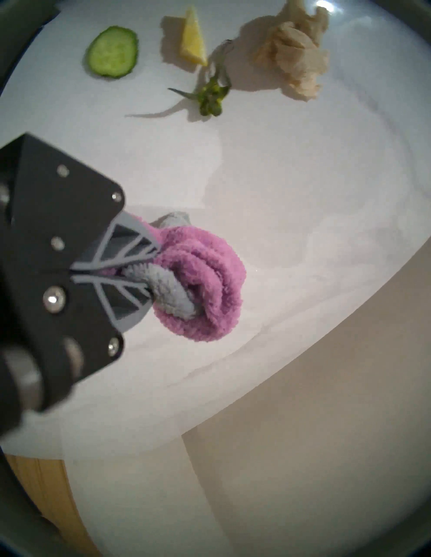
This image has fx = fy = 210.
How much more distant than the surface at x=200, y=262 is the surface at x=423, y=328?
18.4 inches
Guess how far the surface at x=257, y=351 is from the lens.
17.7 inches
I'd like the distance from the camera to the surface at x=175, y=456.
32.7 inches
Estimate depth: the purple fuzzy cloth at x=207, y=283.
3.8 inches
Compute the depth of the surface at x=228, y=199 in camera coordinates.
7.0 inches
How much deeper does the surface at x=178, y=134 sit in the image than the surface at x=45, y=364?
3.5 inches
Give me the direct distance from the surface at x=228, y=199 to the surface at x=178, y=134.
2.6 inches
